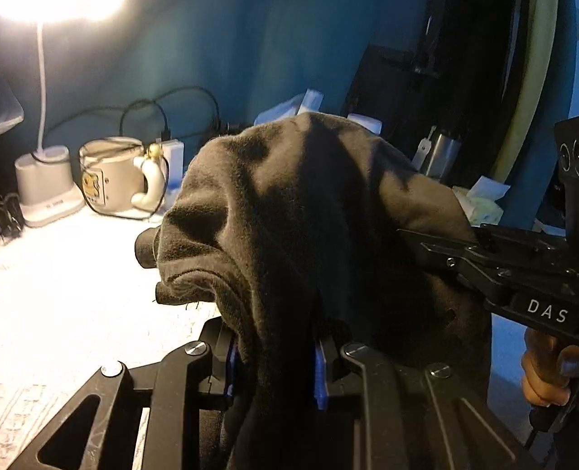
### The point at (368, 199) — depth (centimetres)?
15.0

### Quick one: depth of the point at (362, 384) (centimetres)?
6.7

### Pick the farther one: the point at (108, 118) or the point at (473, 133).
point at (473, 133)

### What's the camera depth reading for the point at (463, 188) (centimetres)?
54.6

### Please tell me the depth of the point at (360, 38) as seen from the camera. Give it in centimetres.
37.8

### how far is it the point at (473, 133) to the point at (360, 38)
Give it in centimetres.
67.2

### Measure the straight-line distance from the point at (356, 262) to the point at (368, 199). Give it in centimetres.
3.6

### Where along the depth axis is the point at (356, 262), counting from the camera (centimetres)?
14.1

